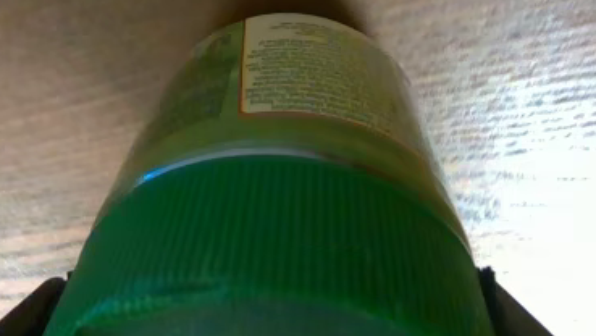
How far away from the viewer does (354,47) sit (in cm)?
11.2

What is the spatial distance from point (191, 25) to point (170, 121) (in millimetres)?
50

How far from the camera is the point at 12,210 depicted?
0.547 feet

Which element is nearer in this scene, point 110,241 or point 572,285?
point 110,241

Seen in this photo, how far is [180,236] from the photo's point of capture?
2.66 inches

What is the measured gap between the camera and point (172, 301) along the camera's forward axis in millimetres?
63

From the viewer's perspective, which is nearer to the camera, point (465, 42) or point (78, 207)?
point (465, 42)

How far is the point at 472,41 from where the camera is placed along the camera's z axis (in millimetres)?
134

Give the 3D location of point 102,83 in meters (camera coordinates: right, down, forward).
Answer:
(-0.055, -0.024, 0.142)

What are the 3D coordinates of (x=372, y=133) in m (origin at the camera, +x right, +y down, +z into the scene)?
(0.012, -0.006, 0.089)

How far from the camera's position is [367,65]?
10.8 centimetres

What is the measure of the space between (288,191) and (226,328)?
19 mm

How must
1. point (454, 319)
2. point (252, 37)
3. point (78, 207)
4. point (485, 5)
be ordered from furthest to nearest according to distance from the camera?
1. point (78, 207)
2. point (485, 5)
3. point (252, 37)
4. point (454, 319)

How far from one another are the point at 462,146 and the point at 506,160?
1.4 cm

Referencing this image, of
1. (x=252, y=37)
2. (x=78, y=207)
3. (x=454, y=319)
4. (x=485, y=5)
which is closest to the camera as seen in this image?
(x=454, y=319)

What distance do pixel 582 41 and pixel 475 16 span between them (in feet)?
0.09

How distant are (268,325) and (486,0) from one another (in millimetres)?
101

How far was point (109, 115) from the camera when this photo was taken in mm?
147

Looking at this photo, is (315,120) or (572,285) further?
(572,285)

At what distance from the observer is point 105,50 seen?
0.448 ft

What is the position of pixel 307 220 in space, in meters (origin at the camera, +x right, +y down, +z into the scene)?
(0.001, 0.007, 0.069)

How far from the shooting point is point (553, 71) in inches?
5.47

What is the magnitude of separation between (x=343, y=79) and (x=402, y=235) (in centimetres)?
3.5
